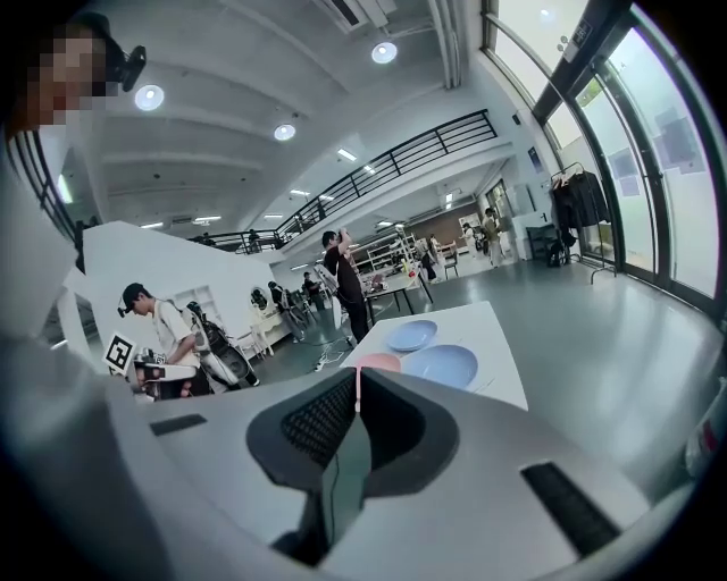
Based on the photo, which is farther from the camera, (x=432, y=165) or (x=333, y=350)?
(x=432, y=165)

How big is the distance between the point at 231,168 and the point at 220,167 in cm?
33.6

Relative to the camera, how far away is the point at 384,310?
3775mm

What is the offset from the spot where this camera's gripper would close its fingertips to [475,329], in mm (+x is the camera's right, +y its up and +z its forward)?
(494, -130, 538)

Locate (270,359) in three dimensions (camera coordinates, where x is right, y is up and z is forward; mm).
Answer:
(-1916, -1540, 3250)

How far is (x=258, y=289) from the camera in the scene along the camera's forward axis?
4.032 meters

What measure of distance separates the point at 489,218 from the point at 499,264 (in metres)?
1.339

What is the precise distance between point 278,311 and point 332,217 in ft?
9.934

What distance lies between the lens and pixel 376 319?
11.168 ft

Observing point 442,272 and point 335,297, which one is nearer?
point 335,297

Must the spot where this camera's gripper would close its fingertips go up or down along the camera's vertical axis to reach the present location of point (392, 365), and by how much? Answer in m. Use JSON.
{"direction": "down", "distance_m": 0.260}

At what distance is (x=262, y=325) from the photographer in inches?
138.96

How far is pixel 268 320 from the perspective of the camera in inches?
143.92

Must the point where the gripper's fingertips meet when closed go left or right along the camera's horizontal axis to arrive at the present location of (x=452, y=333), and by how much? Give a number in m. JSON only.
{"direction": "right", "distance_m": 0.414}

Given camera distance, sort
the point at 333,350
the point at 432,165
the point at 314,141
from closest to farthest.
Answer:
the point at 333,350 < the point at 432,165 < the point at 314,141

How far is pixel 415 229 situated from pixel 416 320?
18.926 ft

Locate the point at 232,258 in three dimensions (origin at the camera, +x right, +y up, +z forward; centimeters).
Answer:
(-306.5, 68.3, 350.5)

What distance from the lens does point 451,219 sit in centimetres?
520.6

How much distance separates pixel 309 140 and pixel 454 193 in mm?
4689

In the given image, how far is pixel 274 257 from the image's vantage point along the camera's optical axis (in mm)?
5754

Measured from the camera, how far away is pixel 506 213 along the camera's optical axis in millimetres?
3528

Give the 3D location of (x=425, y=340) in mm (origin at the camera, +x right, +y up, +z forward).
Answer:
(289, -245, 728)

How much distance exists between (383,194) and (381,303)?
2795 mm

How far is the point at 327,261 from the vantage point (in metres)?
2.156

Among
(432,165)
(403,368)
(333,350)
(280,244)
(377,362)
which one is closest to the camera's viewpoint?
(403,368)

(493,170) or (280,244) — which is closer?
(493,170)

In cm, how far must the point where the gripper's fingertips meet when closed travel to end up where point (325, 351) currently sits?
294.1
